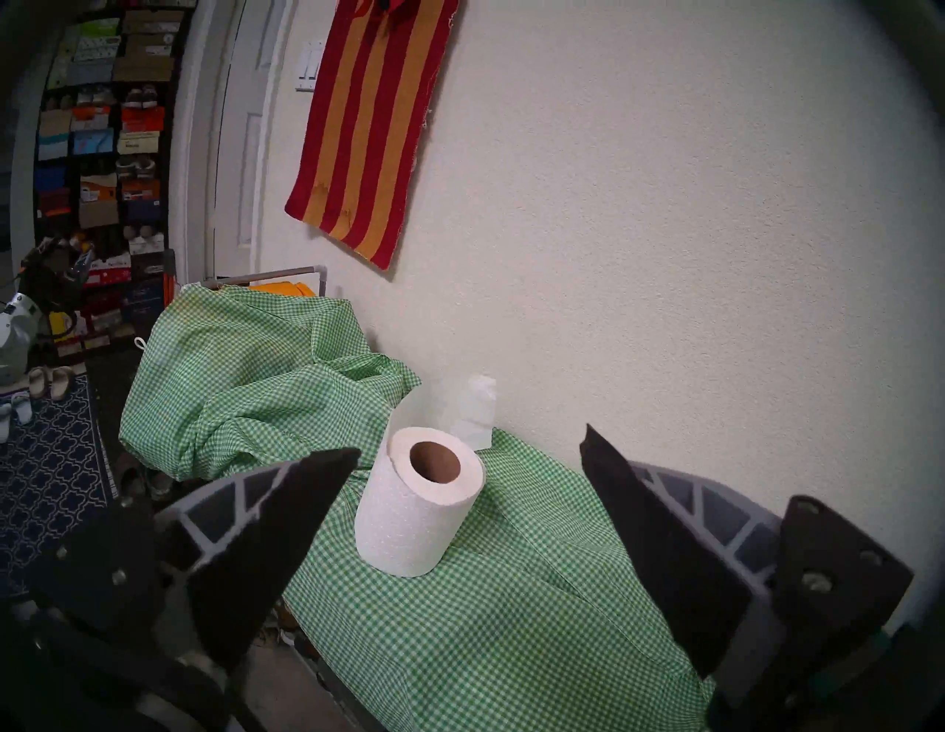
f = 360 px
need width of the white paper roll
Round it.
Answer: My estimate is 8 centimeters.
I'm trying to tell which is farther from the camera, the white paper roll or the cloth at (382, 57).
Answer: The cloth is more distant.
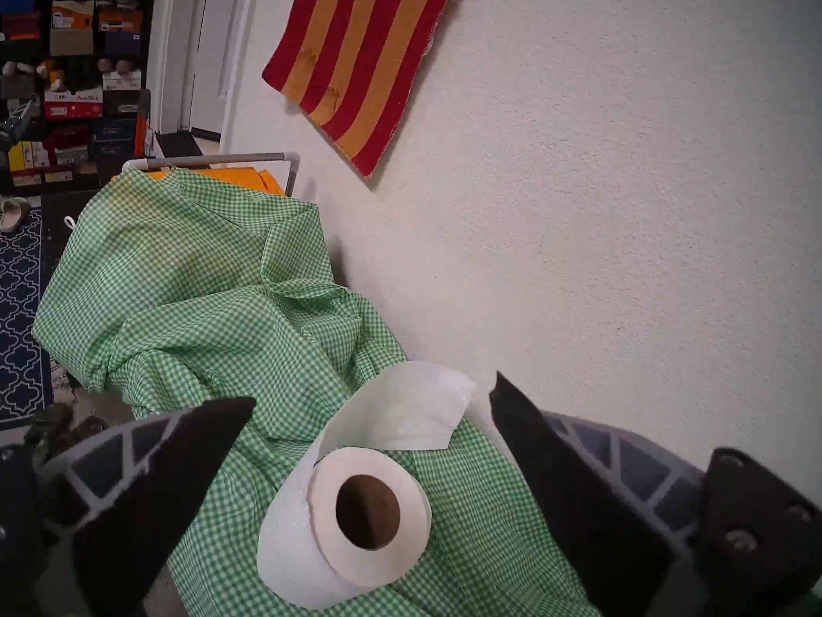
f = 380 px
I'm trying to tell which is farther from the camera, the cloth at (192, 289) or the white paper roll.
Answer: The cloth is more distant.
